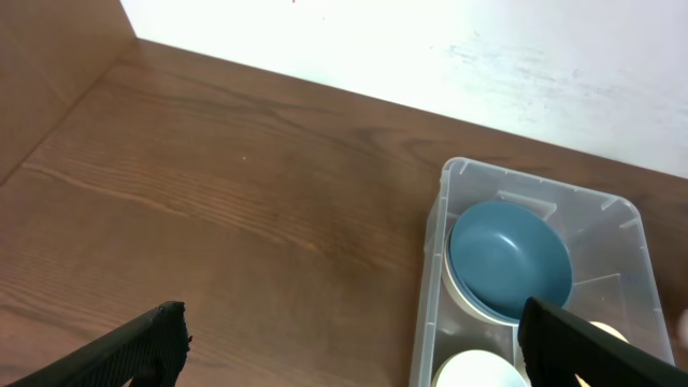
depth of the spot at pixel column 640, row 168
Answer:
about 70.0 cm
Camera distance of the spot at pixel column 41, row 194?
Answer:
about 53.8 cm
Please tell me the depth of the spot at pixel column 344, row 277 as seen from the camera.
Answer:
about 52.4 cm
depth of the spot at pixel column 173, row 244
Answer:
about 52.1 cm
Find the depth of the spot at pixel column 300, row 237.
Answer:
about 55.0 cm
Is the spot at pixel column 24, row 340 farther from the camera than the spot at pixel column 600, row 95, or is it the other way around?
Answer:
the spot at pixel column 600, row 95
